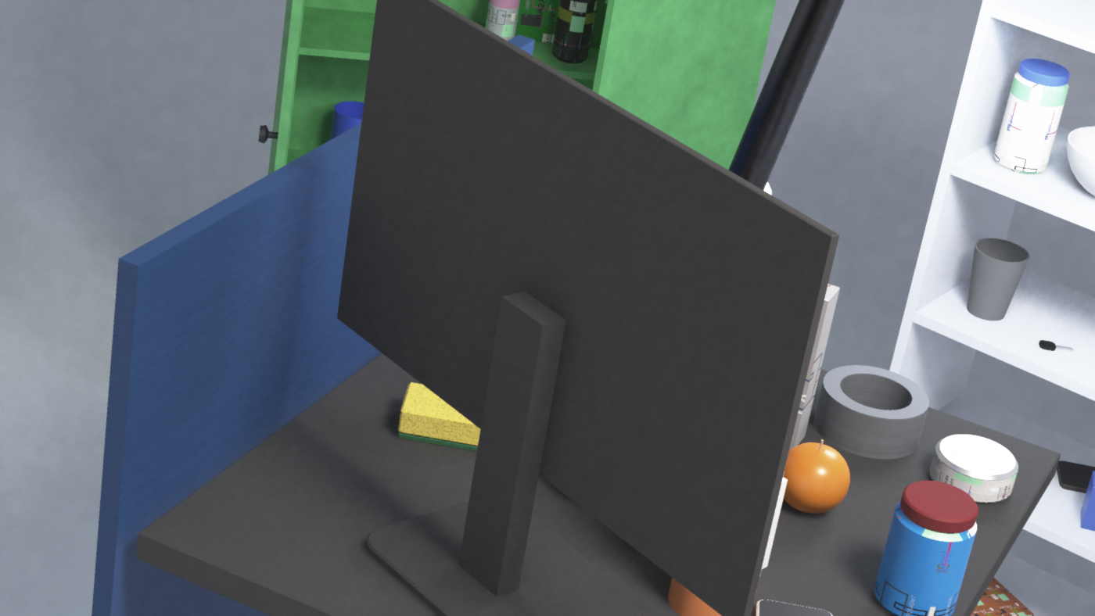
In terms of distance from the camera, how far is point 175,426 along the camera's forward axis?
2036 millimetres

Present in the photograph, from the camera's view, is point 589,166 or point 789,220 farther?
point 589,166

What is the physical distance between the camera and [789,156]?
5.09 meters

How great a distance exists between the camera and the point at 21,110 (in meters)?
4.67

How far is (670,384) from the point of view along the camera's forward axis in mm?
1792

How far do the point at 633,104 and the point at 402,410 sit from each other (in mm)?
1547

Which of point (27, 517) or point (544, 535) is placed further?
point (27, 517)

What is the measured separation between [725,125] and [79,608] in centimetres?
137.8

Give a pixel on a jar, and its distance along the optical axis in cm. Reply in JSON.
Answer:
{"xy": [927, 550], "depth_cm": 202.4}

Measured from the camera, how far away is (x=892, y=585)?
2.06m

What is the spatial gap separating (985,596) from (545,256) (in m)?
1.84

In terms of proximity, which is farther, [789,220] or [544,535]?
[544,535]

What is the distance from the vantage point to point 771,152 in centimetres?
231.2

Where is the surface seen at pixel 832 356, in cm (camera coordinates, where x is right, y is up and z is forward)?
(53.3, -9.1, 424.1)

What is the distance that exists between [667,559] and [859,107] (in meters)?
3.73

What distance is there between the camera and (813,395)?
7.596 feet

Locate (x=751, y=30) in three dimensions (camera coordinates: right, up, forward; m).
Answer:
(0.340, 0.464, 3.784)

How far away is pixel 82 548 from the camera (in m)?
3.32
